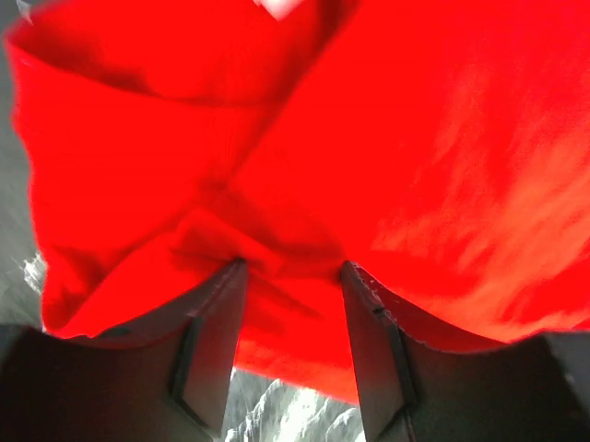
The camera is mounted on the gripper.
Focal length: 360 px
<question>How much lateral travel brings the tool tip in line with the red cloth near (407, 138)?</question>
<answer>4.4 centimeters right, approximately.</answer>
<question>Along the tool's pointing axis, how far past the tip is the red cloth?</question>
<answer>About 3.2 centimeters.</answer>
